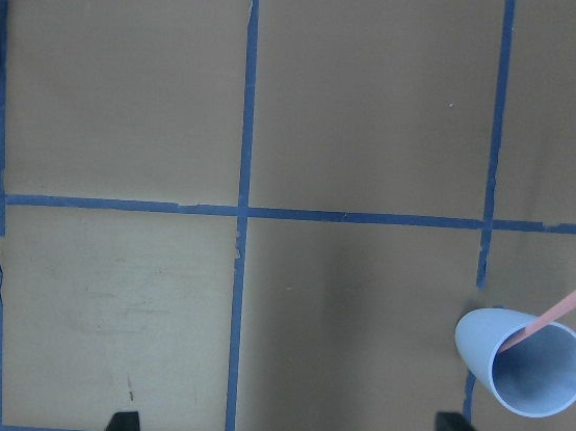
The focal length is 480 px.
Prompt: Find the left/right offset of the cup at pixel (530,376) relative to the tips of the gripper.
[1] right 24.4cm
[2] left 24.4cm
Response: 1

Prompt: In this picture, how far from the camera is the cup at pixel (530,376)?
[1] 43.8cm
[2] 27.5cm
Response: 1

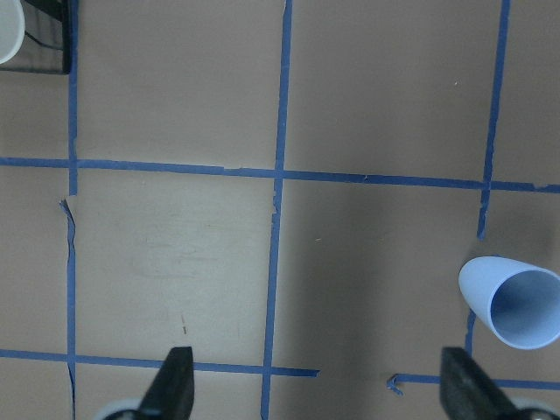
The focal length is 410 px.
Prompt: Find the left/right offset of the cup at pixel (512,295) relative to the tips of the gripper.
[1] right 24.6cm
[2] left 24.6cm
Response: 1

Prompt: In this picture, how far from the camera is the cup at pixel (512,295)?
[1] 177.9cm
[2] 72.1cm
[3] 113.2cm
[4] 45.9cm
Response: 4

